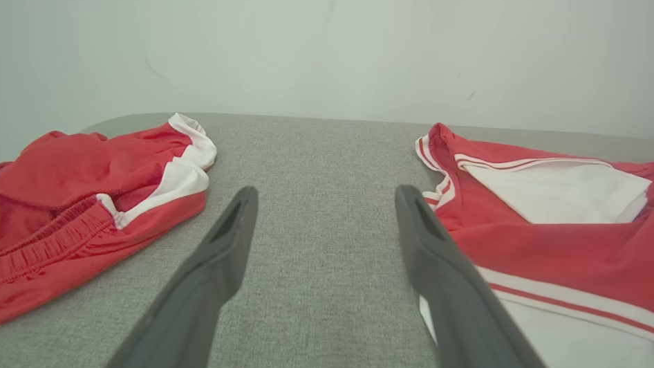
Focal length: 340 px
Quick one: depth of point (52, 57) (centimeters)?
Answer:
60.5
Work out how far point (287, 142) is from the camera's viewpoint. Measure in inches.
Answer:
15.5
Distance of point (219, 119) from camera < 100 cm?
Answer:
Yep
